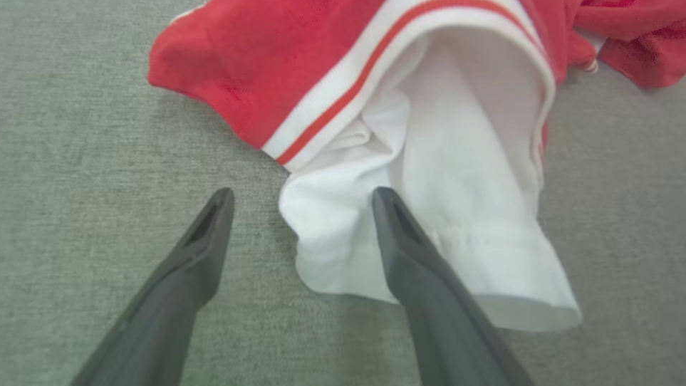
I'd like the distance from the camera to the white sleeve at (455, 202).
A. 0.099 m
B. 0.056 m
A
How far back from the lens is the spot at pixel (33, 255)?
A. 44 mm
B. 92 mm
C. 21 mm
B
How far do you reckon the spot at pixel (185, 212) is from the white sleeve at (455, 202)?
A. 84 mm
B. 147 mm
A
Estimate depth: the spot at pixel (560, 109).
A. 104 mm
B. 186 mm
B
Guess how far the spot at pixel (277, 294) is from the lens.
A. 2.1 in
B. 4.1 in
B
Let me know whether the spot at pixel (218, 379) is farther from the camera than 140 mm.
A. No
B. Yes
A
